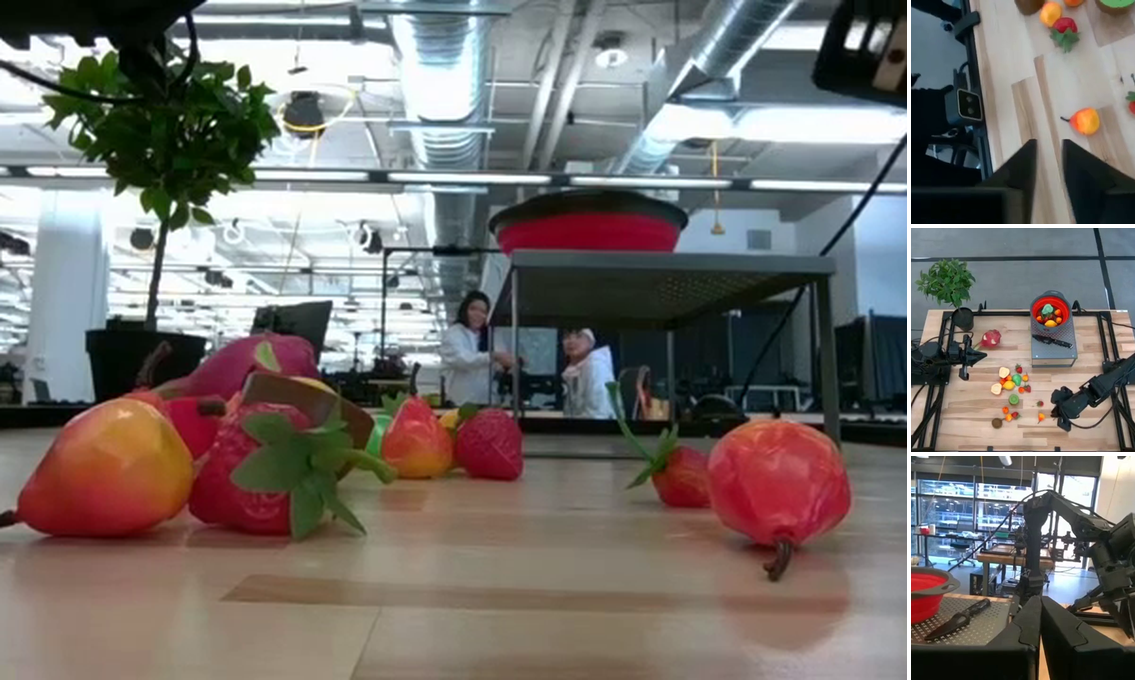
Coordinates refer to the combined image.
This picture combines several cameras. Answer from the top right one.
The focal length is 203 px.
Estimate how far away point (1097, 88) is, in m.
0.24
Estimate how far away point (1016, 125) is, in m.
0.28
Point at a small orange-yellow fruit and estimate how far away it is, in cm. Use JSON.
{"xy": [1085, 121], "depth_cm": 21.8}
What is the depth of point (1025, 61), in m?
0.30
